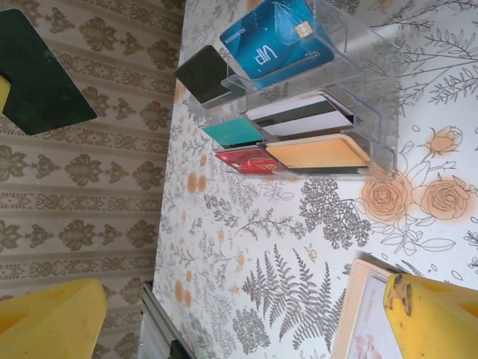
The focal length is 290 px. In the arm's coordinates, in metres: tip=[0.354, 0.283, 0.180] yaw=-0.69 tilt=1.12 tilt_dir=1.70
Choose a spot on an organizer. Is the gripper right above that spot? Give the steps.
Organizer: pixel (361, 76)
Where the gripper would land: (461, 264)
Error right in the image: about -0.046 m
Error up in the image: about 0.154 m
Image right, in the arm's axes = (cos(yaw), sin(yaw)) = (cos(-0.69), sin(-0.69)) = (0.771, -0.637)
Image up, in the arm's axes = (-sin(yaw), cos(yaw)) = (0.637, 0.771)
Move = error right * image right + error up * image up = -0.046 * (0.771, -0.637) + 0.154 * (0.637, 0.771) = (0.063, 0.148) m
Goal = tip + move = (0.354, 0.283) + (0.063, 0.148) = (0.417, 0.431) m
Length of the move = sqrt(0.063^2 + 0.148^2) = 0.161 m
Lined up (within 0.02 m)? 0.161 >= 0.02, so no
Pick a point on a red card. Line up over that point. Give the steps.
Red card: pixel (251, 161)
Where the gripper would land: (461, 264)
Error right in the image: about -0.161 m
Error up in the image: about 0.103 m
Image right, in the arm's axes = (cos(yaw), sin(yaw)) = (cos(-0.69), sin(-0.69)) = (0.771, -0.637)
Image up, in the arm's axes = (-sin(yaw), cos(yaw)) = (0.637, 0.771)
Move = error right * image right + error up * image up = -0.161 * (0.771, -0.637) + 0.103 * (0.637, 0.771) = (-0.059, 0.182) m
Goal = tip + move = (0.354, 0.283) + (-0.059, 0.182) = (0.295, 0.465) m
Length of the move = sqrt((-0.059)^2 + 0.182^2) = 0.191 m
Lined up already (within 0.02 m)? 0.191 >= 0.02, so no
